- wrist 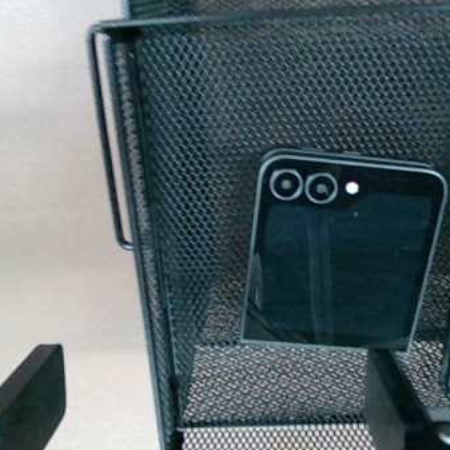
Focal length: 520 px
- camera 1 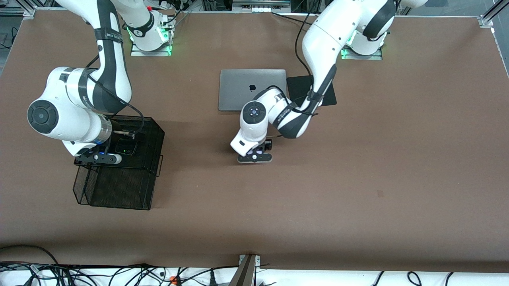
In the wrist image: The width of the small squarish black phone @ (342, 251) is 2.9 inches.
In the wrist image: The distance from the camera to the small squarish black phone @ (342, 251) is 8.3 inches.
